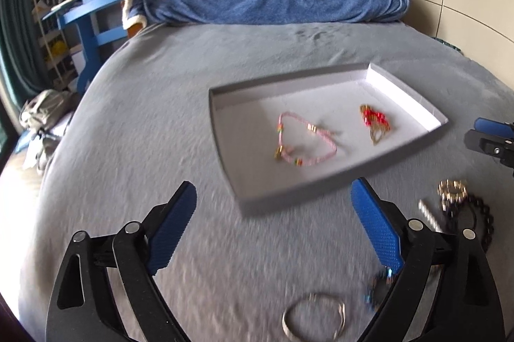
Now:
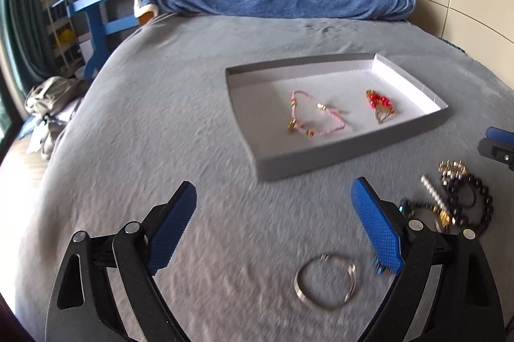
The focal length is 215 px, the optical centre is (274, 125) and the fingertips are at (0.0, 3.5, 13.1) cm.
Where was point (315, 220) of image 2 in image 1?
[303, 257]
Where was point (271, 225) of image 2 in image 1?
[258, 264]
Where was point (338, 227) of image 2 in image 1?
[328, 264]
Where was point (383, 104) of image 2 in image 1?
[378, 120]
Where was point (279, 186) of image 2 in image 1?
[265, 222]
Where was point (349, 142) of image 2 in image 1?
[341, 169]
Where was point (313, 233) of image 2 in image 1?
[302, 272]
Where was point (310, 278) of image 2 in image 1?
[298, 317]
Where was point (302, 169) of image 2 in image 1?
[290, 202]
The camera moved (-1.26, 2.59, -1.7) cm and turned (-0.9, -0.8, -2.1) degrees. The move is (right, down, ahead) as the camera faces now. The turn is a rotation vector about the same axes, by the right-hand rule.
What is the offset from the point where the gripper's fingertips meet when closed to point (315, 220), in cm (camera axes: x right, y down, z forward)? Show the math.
Same point in image 1: (303, 257)
Lens distortion: too large to triangulate
Depth ≈ 16.7 cm
Right of the camera ≈ 3.4 cm
Down from the camera ≈ 8.1 cm
Offset = (right, down, depth) − fingertips = (3.4, 8.1, 16.7) − (0.0, 3.5, 13.1) = (3.4, 4.6, 3.6) cm
Between the fingers? no
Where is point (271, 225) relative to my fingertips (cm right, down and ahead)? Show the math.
Same point in image 1: (258, 264)
Lens distortion: too large to triangulate
Depth ≈ 16.4 cm
Right of the camera ≈ -0.3 cm
Down from the camera ≈ 8.4 cm
Offset = (right, down, depth) − fingertips = (-0.3, 8.4, 16.4) − (0.0, 3.5, 13.1) = (-0.3, 4.9, 3.3) cm
Between the fingers? no
